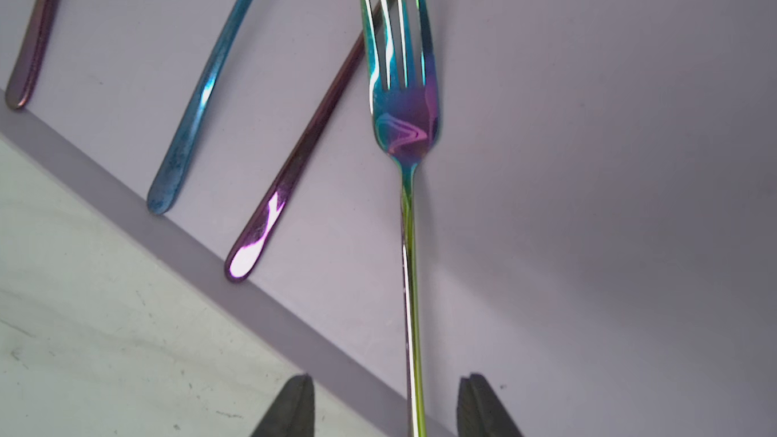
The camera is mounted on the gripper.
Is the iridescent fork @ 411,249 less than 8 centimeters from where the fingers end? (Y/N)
Y

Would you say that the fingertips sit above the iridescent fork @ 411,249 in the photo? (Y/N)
N

